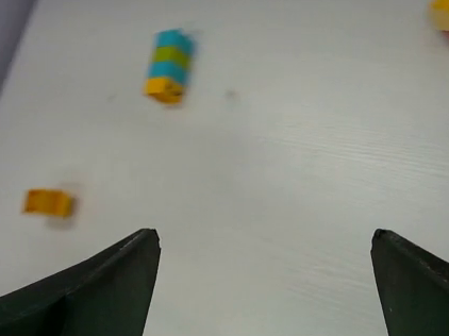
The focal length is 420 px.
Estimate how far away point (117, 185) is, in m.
0.505
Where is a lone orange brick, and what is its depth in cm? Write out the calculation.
Position in the image: (50, 202)
Endpoints: (25, 199), (75, 206)
Span in the image = √((75 − 25)² + (206 − 199)²) = 50 px
Actual span ≈ 6.0 cm
Depth = focal length × actual span / span in the image = 420 × 6.0 / 50 = 50.4 cm
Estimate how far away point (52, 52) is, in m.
0.651
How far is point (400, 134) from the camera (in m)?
0.354
